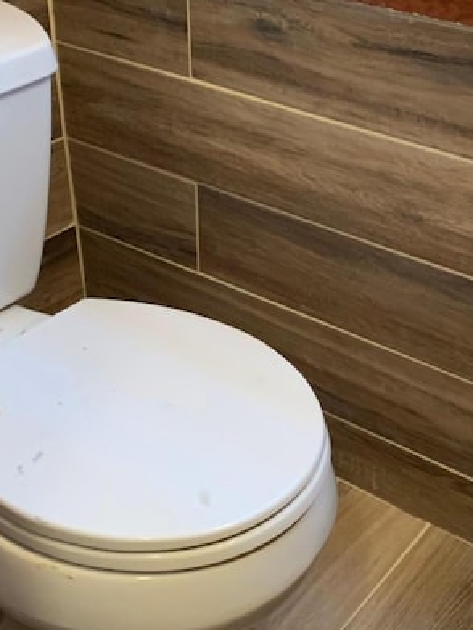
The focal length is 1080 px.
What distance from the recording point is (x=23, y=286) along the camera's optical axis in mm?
1499

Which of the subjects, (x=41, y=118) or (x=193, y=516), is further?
(x=41, y=118)

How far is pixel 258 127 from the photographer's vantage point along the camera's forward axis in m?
1.54

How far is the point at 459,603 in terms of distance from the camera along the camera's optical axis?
5.09ft

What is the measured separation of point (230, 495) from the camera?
3.69 ft

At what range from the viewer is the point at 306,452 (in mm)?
1188

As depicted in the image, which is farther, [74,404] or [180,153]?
[180,153]

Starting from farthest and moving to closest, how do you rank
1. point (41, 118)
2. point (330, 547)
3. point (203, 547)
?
point (330, 547), point (41, 118), point (203, 547)

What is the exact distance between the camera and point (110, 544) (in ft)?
3.57

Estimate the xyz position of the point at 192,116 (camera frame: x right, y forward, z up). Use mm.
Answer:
(-66, 1617, 298)

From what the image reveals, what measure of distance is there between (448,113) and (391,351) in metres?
0.38

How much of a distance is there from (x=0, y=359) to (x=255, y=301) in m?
0.49

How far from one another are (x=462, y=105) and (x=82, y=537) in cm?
68

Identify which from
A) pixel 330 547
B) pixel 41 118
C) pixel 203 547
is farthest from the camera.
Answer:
pixel 330 547

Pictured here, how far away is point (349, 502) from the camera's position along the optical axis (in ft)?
5.65

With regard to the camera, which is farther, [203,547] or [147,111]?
[147,111]

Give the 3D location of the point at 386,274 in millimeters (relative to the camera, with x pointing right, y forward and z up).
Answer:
(210, 1501, 58)

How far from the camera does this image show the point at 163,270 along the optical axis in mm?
1808

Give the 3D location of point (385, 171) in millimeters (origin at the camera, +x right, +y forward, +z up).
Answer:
(199, 1432, 193)

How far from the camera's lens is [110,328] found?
4.50 ft

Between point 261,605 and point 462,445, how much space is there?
514 millimetres

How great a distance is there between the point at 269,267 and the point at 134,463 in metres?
0.56

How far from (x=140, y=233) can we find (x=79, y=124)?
20cm
